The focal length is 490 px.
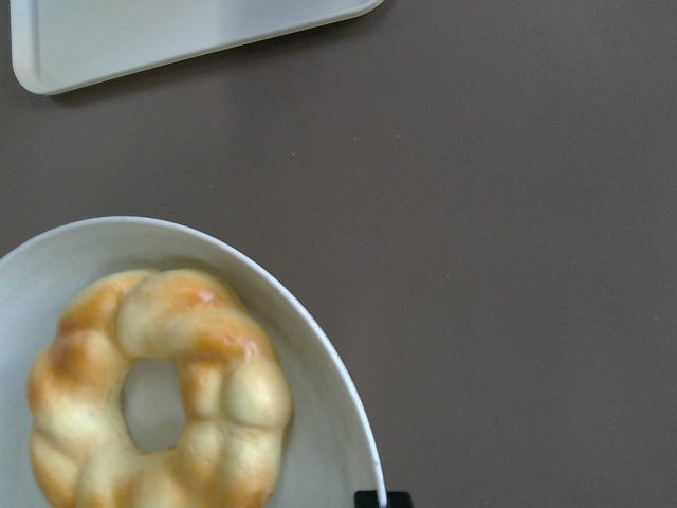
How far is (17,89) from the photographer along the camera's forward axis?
39.2 cm

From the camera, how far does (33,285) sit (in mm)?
200

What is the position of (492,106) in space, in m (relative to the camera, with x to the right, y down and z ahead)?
(0.088, -0.084, 0.281)

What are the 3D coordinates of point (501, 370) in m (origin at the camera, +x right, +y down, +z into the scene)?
(0.090, 0.066, 0.272)

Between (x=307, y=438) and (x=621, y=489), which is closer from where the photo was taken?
(x=307, y=438)

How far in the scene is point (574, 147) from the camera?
26.7 centimetres

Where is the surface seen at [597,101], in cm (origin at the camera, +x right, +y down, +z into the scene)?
(13.9, -8.2, 26.5)

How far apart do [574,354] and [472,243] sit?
8.0 cm

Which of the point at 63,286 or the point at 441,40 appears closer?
the point at 63,286

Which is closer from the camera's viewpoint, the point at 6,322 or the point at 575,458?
the point at 6,322

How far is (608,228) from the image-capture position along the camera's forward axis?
0.853ft

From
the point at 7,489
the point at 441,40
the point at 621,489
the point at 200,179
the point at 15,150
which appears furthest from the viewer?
the point at 15,150

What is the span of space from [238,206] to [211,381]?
0.158 m

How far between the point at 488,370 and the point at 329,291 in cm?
10.3

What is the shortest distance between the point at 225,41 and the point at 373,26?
101 millimetres

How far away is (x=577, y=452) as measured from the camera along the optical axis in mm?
259

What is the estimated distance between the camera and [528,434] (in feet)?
0.874

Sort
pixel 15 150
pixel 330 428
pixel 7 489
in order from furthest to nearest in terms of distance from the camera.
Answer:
pixel 15 150, pixel 7 489, pixel 330 428

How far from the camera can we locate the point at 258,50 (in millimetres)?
328

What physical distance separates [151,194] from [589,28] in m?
0.293

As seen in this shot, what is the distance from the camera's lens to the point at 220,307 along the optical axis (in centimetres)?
19.6

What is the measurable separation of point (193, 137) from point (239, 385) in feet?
0.685

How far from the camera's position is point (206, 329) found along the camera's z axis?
190mm
